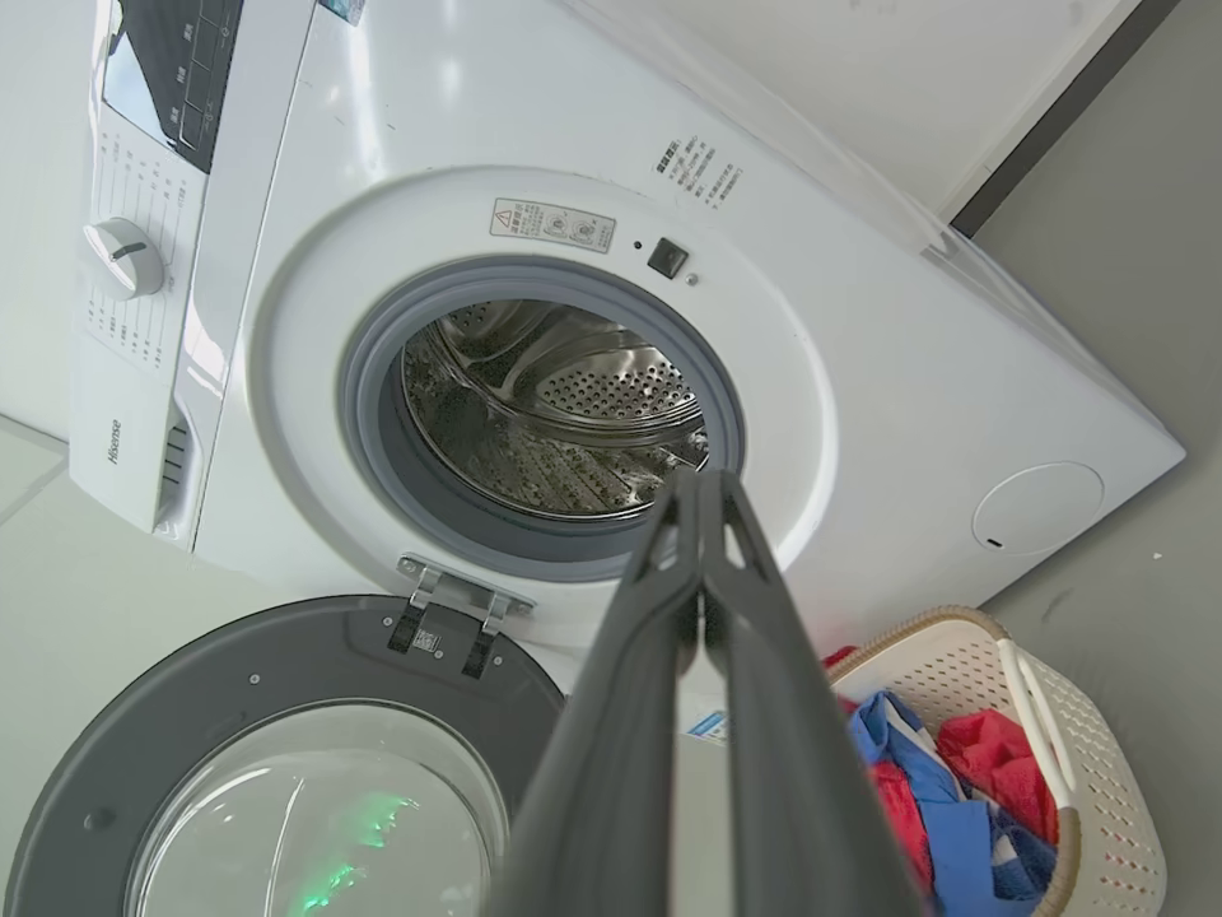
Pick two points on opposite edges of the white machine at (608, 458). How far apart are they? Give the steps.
Real size ≈ 98.6 cm
Edges: (70, 458), (1179, 458)
Size in pixels = 1179 - 70 = 1109 px
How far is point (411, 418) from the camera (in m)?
0.589
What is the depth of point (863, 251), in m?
0.414
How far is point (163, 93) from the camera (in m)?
0.374
